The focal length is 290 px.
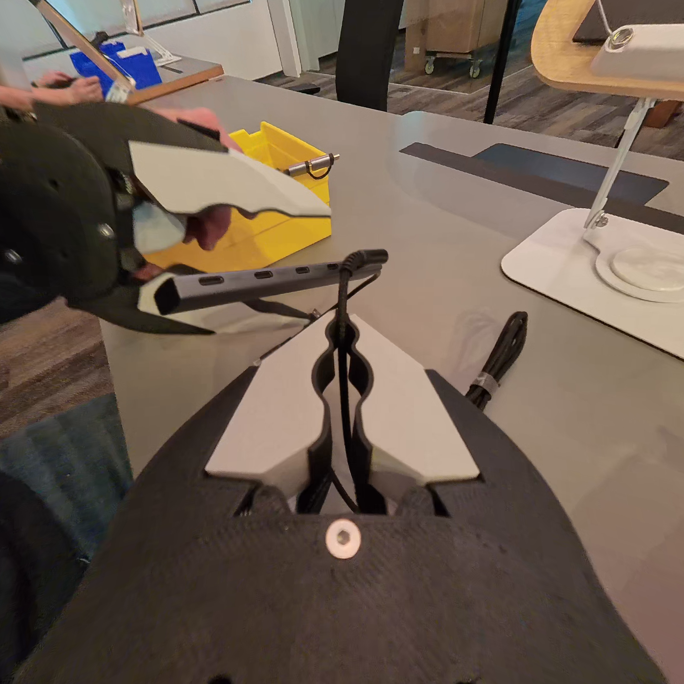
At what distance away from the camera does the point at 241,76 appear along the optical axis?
4053 mm

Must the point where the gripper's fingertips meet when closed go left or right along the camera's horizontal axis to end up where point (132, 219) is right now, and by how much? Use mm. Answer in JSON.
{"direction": "left", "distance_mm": 108}

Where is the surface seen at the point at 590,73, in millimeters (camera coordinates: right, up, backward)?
(181, 196, -210)

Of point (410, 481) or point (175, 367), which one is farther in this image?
point (175, 367)

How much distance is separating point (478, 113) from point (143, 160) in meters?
3.14

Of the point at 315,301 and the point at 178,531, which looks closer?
the point at 178,531

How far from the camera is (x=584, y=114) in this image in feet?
6.83

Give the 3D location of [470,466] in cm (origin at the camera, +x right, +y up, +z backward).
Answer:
(2.9, -2.9, -6.6)

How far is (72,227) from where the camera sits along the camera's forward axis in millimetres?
132

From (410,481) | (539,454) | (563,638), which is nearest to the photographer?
(563,638)

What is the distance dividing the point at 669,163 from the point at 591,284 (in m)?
0.30

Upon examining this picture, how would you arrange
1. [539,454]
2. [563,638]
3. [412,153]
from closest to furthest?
[563,638] → [539,454] → [412,153]

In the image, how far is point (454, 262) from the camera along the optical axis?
345 millimetres

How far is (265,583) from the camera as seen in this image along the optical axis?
0.146 ft

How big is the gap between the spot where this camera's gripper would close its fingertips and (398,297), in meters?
0.19

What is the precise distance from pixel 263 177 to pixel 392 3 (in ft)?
3.68

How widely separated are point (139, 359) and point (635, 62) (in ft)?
1.58

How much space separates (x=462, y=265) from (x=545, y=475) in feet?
0.76

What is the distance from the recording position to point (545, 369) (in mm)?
246

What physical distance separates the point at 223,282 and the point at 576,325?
0.31m

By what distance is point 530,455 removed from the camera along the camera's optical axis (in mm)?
208

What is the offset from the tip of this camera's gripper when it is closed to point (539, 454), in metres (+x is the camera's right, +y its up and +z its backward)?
(0.142, -0.096, -0.055)

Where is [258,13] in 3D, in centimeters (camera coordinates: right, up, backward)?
(-110.4, 432.6, -377.7)

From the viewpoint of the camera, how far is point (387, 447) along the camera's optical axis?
0.07 m

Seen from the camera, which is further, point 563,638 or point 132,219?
point 132,219

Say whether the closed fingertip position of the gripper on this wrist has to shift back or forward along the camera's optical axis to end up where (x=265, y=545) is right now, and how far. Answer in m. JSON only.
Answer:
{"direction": "back", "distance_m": 0.104}

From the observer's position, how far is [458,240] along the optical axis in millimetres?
367
